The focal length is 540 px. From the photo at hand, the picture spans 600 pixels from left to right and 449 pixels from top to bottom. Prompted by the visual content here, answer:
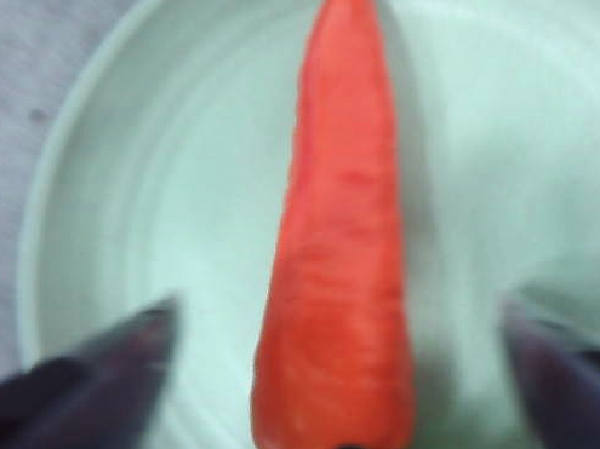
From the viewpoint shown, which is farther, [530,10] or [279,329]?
[530,10]

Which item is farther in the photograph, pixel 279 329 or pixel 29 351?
pixel 29 351

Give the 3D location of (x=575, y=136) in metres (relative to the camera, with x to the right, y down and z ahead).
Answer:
(0.077, -0.025, 0.147)

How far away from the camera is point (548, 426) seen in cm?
10.9

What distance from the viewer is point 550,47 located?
0.153 m

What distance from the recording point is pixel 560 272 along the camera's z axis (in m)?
0.142

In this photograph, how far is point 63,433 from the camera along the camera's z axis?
0.296 feet

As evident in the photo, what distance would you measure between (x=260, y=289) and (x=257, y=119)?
0.185 feet

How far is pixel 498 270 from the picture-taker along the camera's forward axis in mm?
147

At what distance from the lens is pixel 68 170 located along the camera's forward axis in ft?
0.637

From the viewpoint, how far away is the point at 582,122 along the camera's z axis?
0.147 meters

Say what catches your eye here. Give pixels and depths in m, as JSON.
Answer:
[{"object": "carrot", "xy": [338, 264], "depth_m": 0.124}, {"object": "plate", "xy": [575, 155], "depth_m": 0.146}]

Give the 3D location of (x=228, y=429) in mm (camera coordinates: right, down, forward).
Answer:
(-21, 60, 164)

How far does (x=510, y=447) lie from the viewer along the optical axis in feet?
0.454

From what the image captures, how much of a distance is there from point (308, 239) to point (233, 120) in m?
0.071

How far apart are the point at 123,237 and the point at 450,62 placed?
4.76 inches

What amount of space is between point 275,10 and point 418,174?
78mm

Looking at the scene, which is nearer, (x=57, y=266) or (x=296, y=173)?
(x=296, y=173)
